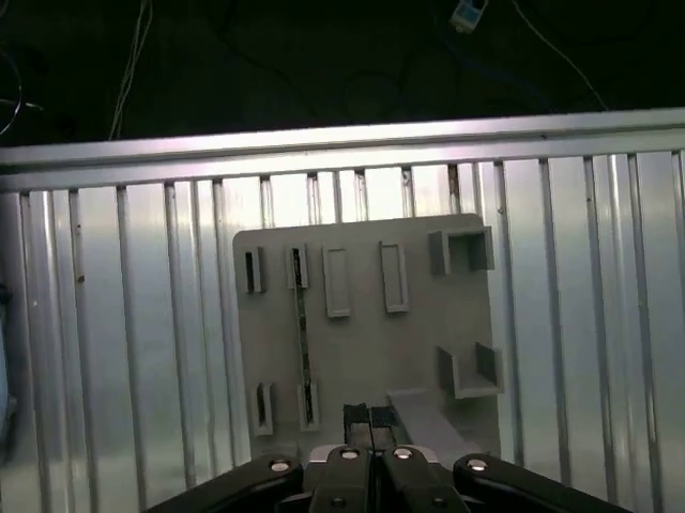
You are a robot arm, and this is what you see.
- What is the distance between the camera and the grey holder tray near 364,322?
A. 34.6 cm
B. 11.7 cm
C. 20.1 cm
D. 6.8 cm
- A.
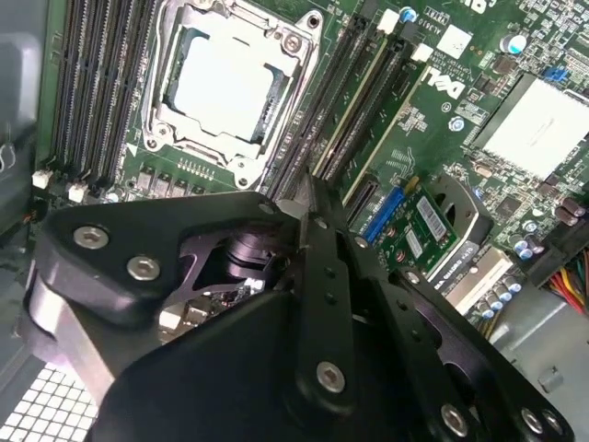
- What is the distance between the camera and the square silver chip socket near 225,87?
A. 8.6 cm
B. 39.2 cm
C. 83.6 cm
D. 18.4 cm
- D.
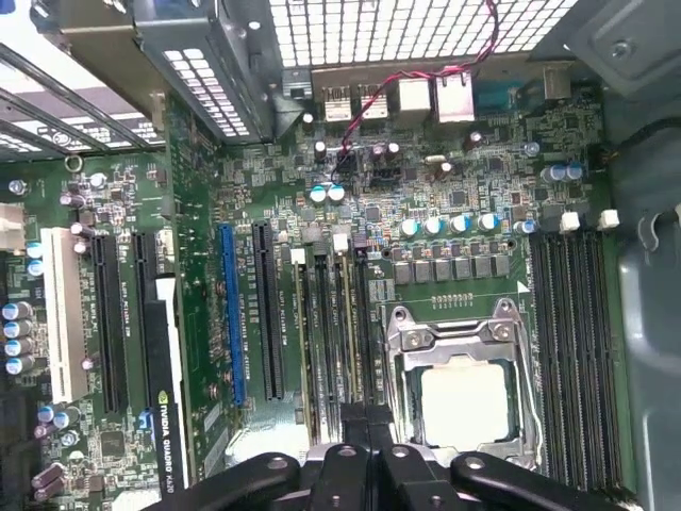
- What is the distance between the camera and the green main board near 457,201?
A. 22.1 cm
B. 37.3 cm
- A.
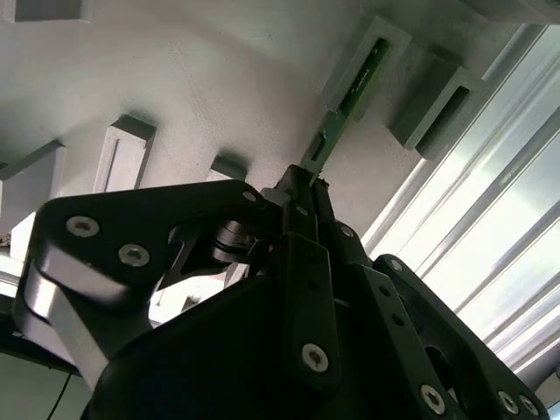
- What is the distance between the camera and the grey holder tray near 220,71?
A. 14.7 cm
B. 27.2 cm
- A.
